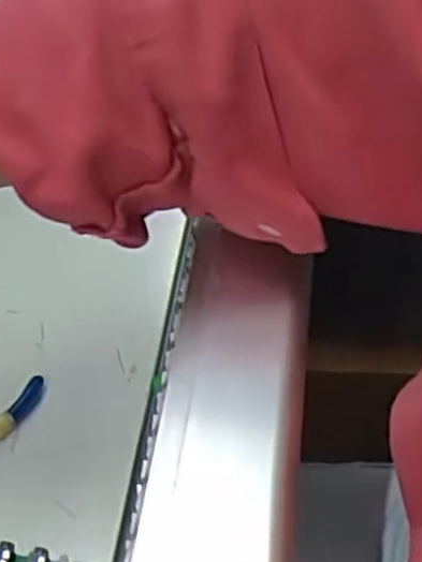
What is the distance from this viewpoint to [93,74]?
25.8cm

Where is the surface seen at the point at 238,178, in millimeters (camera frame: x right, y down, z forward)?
(9, -35, 278)

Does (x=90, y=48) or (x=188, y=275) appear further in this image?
(x=188, y=275)

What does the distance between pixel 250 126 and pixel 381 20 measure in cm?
5.2

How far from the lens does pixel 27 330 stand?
458 millimetres

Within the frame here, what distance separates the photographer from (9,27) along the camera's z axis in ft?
0.866

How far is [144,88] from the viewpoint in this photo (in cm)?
25.9

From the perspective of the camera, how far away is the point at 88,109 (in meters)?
0.260

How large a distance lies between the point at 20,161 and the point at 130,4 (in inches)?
2.47

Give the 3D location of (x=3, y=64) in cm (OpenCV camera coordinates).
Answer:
(-6.9, -7.2, 26.2)

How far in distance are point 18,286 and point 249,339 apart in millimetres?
193

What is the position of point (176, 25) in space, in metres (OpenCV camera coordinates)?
(-0.011, -0.081, 0.251)

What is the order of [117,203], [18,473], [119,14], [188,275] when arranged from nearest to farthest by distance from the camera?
[119,14] < [117,203] < [188,275] < [18,473]

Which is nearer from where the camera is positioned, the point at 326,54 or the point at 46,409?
the point at 326,54

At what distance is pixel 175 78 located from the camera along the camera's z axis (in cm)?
25.5

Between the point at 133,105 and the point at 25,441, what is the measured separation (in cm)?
21.2

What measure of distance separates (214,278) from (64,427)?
143 millimetres

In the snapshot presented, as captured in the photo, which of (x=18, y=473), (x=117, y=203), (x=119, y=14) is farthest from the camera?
(x=18, y=473)

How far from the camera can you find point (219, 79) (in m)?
0.255

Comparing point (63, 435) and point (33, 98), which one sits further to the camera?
point (63, 435)

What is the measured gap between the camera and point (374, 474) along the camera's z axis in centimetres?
50.4

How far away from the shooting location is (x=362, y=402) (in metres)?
0.933

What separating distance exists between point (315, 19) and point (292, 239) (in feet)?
0.263
